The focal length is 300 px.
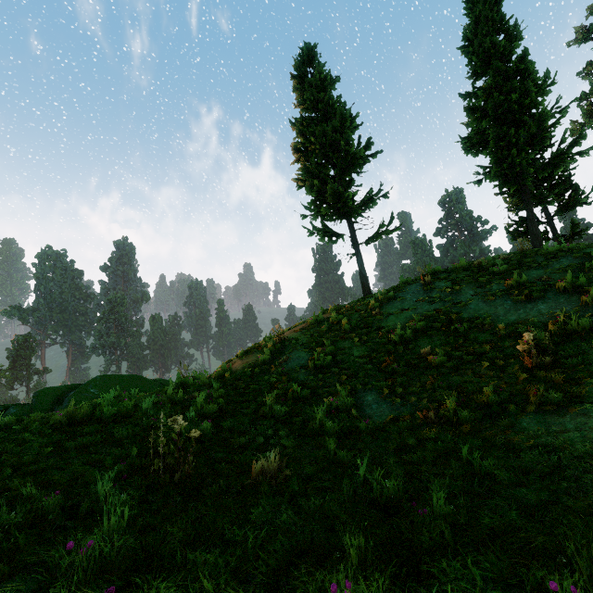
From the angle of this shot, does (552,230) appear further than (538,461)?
Yes

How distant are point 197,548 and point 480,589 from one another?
175 cm

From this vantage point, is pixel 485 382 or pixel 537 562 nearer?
pixel 537 562

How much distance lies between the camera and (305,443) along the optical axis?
457cm

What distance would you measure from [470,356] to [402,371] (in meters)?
1.54

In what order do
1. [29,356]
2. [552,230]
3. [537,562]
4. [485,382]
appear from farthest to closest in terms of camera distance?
[29,356] > [552,230] > [485,382] > [537,562]

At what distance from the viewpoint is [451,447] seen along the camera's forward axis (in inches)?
149

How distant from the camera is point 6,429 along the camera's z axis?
538 cm

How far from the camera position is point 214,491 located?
298cm

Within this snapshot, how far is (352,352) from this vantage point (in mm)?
9125

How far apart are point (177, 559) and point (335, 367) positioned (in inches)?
263

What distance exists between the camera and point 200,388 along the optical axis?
861cm

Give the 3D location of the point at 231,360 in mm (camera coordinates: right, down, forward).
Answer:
(-2768, 2728, 12562)

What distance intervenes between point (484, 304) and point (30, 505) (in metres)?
10.4

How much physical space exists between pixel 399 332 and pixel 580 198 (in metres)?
20.0

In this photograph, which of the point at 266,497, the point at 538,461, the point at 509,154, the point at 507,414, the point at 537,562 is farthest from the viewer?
the point at 509,154

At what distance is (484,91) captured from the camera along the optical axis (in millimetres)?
17484

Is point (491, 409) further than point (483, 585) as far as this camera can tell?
Yes

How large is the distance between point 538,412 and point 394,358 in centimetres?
393

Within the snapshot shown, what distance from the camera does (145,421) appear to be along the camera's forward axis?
17.0ft

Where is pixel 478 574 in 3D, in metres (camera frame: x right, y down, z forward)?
(1.04, 1.59, 1.70)

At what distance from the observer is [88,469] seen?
3.71m

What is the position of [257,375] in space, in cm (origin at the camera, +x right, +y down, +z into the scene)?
(-125, 252, 941)
